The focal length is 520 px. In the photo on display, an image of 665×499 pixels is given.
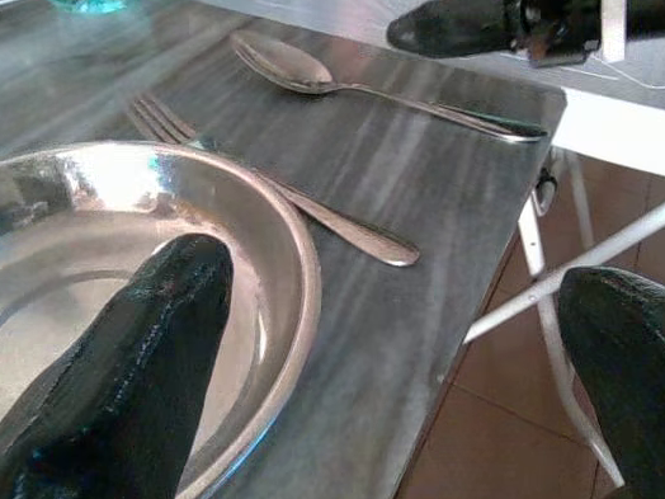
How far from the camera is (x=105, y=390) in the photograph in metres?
0.061

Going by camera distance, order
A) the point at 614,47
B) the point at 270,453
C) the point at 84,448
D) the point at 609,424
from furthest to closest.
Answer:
the point at 614,47 → the point at 270,453 → the point at 609,424 → the point at 84,448

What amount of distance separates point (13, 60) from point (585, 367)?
389 mm

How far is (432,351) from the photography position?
18.4 centimetres

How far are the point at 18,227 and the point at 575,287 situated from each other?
20.3 cm

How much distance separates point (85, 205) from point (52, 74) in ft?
0.553

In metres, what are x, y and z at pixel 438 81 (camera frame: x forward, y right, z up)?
(0.325, 0.069, 0.109)

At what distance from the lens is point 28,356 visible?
0.178 meters

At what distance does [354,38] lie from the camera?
1.249 ft

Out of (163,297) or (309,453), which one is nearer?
(163,297)

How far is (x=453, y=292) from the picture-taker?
0.666 feet

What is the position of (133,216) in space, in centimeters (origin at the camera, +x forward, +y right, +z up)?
(21.5, -8.2, 1.4)

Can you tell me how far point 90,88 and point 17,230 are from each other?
147mm

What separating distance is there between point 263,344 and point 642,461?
0.124 m

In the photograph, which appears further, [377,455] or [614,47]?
[614,47]

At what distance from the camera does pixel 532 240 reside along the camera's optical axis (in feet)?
2.217

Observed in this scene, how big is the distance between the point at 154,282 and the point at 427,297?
13.8 centimetres

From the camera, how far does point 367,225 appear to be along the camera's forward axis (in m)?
0.226

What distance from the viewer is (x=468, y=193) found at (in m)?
0.245

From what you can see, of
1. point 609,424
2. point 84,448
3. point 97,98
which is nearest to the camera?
point 84,448

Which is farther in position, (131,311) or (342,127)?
(342,127)

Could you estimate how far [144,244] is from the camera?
208 millimetres

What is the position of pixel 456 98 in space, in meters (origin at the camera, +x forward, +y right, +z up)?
(0.311, 0.077, 0.094)
